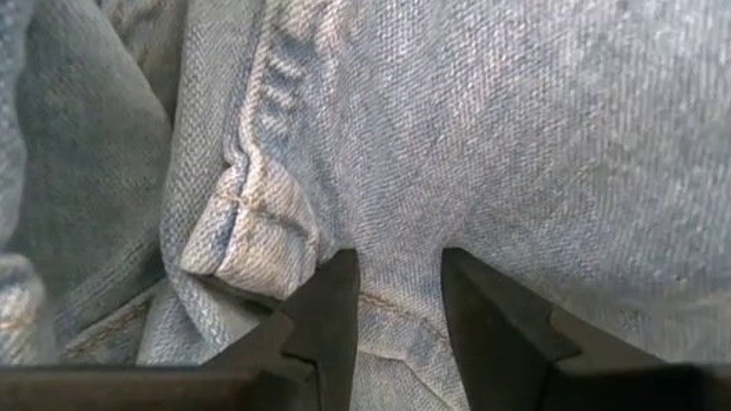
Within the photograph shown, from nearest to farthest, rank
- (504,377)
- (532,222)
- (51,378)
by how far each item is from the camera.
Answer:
1. (51,378)
2. (504,377)
3. (532,222)

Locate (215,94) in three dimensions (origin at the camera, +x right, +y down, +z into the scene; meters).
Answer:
(-0.032, -0.023, 0.093)

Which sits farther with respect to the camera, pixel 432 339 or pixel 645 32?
pixel 432 339

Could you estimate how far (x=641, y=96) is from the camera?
0.283 ft

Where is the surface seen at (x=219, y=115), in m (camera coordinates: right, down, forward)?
(-0.031, -0.019, 0.094)

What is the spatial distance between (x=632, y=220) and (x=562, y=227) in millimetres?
13

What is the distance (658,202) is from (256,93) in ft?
0.28

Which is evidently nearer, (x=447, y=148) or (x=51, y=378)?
(x=51, y=378)

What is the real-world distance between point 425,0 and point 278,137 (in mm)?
41

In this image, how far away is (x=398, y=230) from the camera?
10.5 cm

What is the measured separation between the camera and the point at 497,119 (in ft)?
0.30

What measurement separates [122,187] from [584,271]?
4.16 inches

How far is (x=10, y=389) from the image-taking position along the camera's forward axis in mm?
33

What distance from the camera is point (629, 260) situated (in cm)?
9.9

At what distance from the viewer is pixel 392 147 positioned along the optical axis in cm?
9.8

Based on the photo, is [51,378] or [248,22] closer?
[51,378]

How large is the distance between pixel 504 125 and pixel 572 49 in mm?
18

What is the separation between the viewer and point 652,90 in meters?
0.09

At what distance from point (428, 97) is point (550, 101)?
0.078ft

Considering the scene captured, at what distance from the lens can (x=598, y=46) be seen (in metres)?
0.09

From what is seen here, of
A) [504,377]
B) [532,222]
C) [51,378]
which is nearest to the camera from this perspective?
[51,378]

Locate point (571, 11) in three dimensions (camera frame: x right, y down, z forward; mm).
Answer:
(38, -36, 84)

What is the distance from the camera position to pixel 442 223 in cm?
10.4
